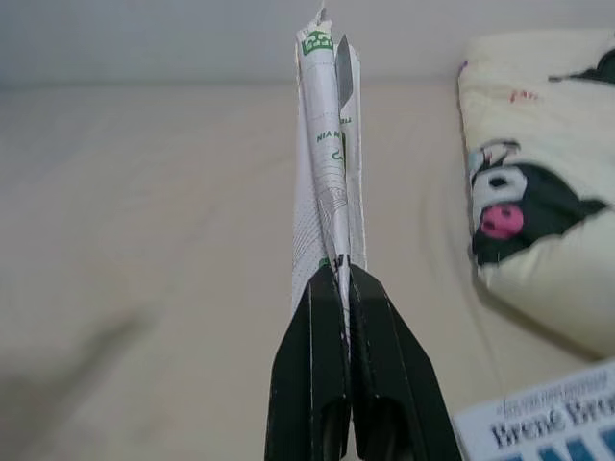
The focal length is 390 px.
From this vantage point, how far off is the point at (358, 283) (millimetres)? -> 90 mm
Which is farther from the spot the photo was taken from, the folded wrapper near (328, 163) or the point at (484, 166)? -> the point at (484, 166)
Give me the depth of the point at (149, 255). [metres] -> 0.483 m
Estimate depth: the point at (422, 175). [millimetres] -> 559 mm
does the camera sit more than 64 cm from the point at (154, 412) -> no
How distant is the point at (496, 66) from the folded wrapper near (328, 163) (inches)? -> 28.4 in
